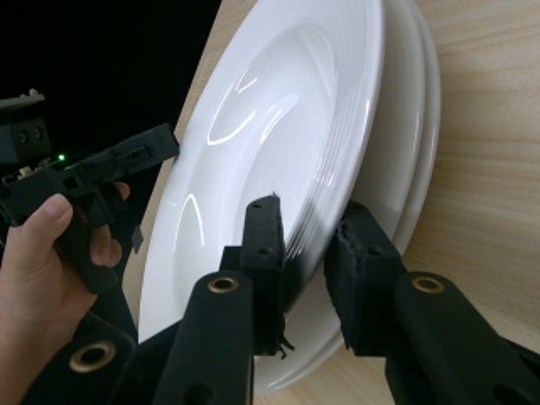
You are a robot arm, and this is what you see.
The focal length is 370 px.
Operator: Tell me how far it is between the spot at pixel (230,326) and the spot at pixel (232,388). I need it in mm.
Robot: That's roughly 13 mm.
Operator: For the spot at pixel (230,326) and the spot at pixel (183,164), which is farther from the camera?
Robot: That's the spot at pixel (183,164).
Operator: From the camera, how far is the spot at pixel (513,90)? I need it in mm.
Robot: Close to 130 mm.
